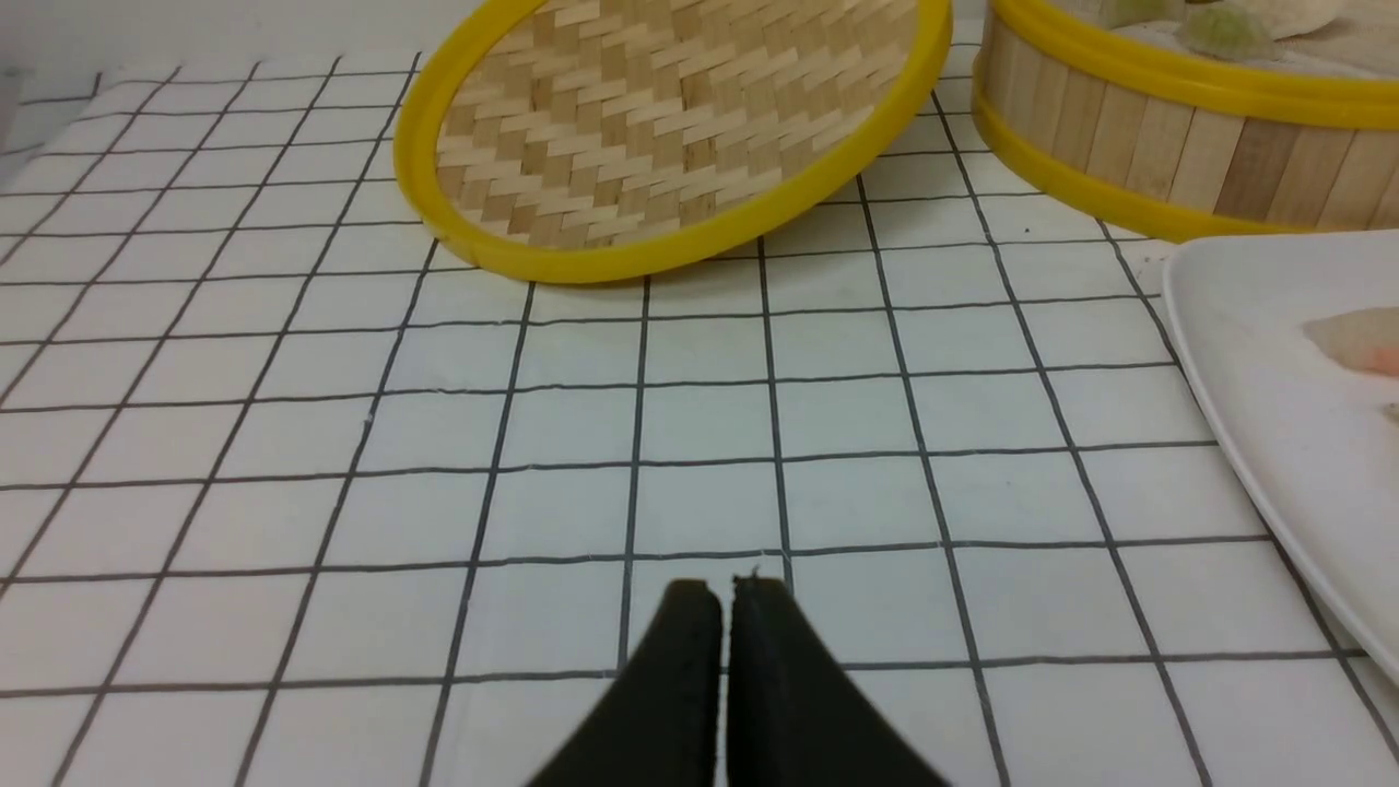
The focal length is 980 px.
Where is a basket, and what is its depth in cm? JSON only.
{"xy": [629, 129], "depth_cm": 42.5}
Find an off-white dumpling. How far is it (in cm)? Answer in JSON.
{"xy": [1358, 335], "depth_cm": 32.9}
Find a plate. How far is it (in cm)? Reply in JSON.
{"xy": [1308, 438], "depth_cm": 30.8}
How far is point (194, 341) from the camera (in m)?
0.377
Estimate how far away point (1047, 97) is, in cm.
40.5
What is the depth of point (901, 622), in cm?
27.2
